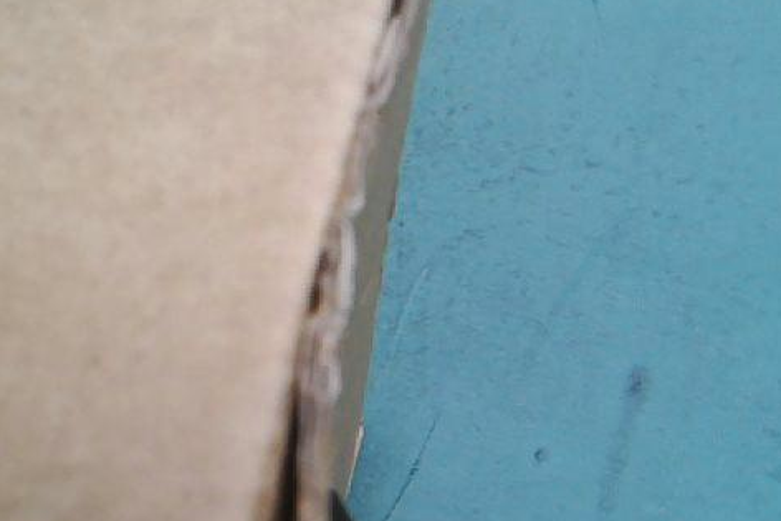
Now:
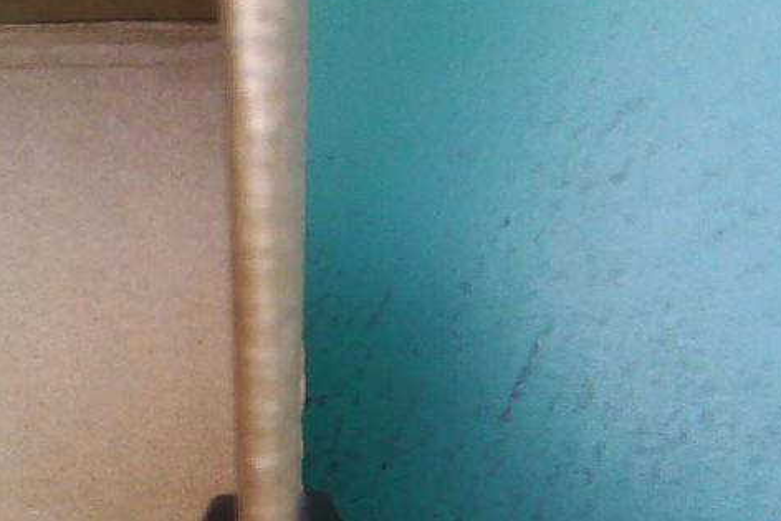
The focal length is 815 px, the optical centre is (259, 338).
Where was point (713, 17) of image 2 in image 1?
out of view
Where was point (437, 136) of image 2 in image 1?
out of view
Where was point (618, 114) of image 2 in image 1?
out of view
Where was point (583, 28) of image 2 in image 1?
out of view
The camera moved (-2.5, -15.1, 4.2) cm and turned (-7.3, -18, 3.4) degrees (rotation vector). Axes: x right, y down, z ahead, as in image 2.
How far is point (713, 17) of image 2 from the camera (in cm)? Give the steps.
Match in image 1: out of view, so can't triangulate
Depth by eye ≈ 23.2 cm
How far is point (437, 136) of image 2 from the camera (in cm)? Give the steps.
Match in image 1: out of view, so can't triangulate
Depth by eye ≈ 25.6 cm
